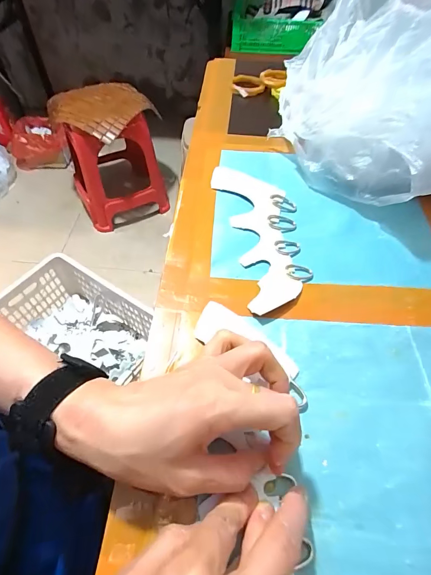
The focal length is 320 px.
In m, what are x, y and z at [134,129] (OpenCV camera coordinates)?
(-0.289, -0.564, 1.159)

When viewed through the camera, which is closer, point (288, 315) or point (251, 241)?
point (288, 315)

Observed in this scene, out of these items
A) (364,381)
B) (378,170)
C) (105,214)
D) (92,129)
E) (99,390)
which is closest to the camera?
(99,390)

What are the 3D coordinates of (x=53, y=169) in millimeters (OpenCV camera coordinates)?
(-787, -576, 1578)

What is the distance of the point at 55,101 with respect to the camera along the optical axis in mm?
1138

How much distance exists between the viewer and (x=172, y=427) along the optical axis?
18.3 cm

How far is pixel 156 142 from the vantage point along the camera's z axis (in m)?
1.842

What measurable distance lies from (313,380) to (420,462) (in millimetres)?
88

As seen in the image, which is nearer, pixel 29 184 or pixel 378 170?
pixel 378 170

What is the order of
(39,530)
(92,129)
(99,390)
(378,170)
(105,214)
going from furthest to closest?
(105,214) > (92,129) > (378,170) > (39,530) > (99,390)

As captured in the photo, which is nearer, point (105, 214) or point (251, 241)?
point (251, 241)

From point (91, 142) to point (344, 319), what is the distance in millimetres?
1113

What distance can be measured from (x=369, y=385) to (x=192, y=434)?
0.159 metres

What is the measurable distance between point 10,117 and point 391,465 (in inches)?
79.23

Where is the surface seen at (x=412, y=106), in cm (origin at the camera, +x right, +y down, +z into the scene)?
(18.3, -16.8, 30.1)

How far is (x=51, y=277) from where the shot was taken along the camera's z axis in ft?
3.366

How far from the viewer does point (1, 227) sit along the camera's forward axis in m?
1.403

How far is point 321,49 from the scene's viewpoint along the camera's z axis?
0.465 metres

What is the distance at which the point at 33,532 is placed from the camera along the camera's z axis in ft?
0.933

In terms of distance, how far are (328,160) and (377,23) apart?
169 mm

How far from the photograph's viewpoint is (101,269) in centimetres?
128.0

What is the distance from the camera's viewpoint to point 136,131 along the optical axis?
1172 mm

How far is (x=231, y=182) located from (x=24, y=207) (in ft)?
4.569
